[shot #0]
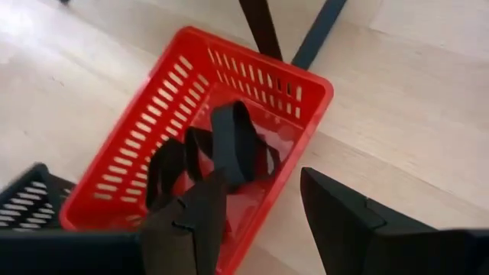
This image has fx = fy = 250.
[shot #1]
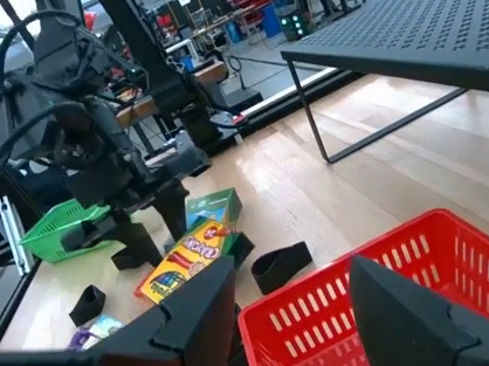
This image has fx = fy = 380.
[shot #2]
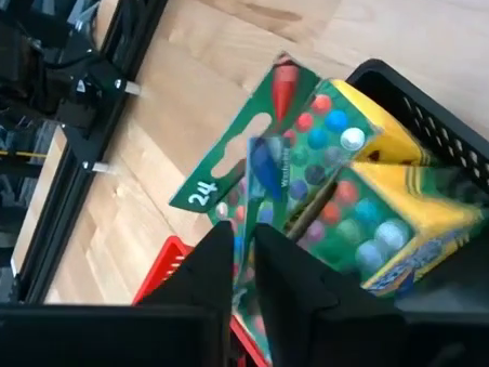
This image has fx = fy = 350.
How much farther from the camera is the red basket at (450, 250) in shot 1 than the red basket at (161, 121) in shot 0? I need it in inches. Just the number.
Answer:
2.5
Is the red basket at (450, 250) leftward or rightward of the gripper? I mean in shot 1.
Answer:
right
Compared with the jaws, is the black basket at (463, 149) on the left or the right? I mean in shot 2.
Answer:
right
